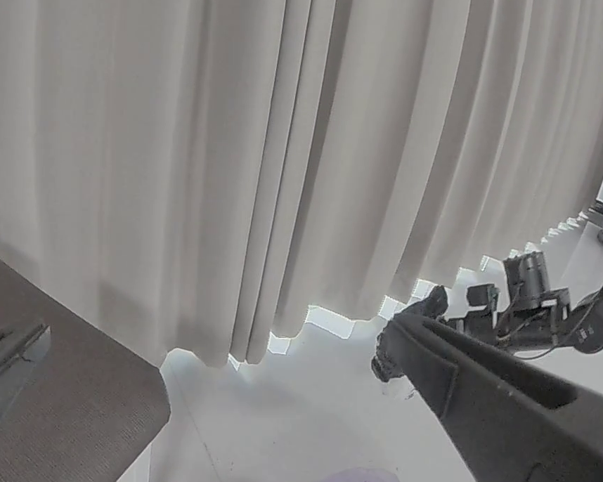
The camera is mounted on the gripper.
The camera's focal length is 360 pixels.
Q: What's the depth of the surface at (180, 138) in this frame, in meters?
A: 0.511
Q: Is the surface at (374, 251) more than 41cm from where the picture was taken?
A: Yes
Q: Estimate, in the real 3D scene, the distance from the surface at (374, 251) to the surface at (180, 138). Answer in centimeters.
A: 58.7
